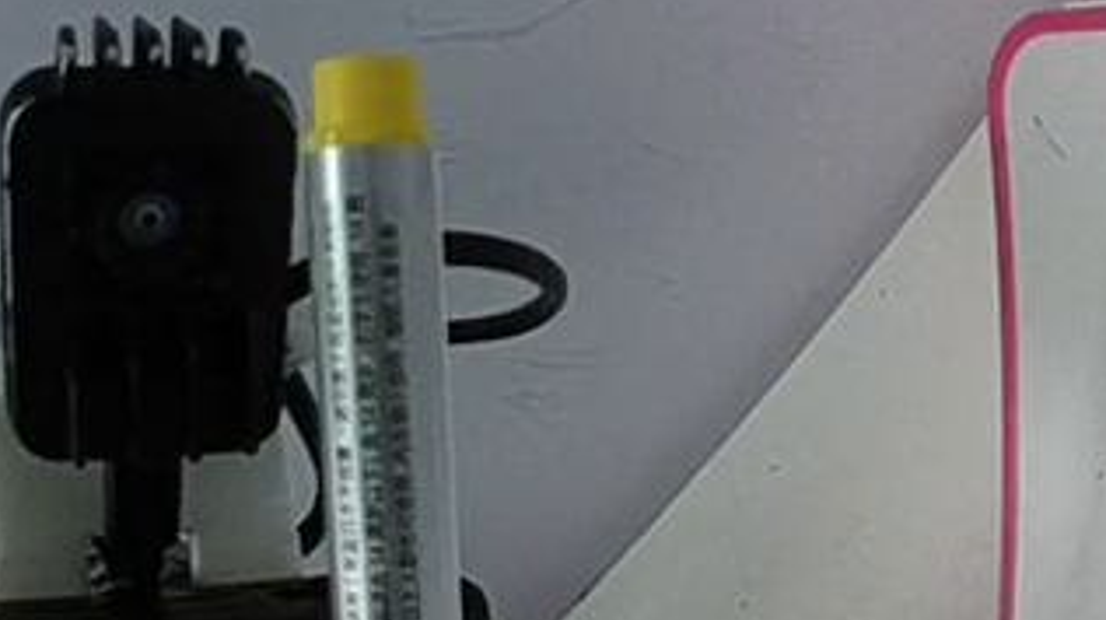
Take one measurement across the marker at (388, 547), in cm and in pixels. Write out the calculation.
Actual size ≈ 1.0 cm
Endpoints: (331, 551), (457, 544)
Size in pixels = √((457 - 331)² + (551 - 544)²) = 126 px
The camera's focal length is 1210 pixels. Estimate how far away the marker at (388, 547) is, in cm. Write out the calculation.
Distance = focal length × actual size / size in pixels = 1210 × 1.0 / 126 = 9.6 cm
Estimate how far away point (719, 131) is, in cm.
73.0
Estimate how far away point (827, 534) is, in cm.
58.3
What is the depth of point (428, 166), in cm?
9.7
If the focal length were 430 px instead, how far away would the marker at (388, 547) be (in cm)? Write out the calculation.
Distance = focal length × actual size / size in pixels = 430 × 1.0 / 126 = 3.4 cm
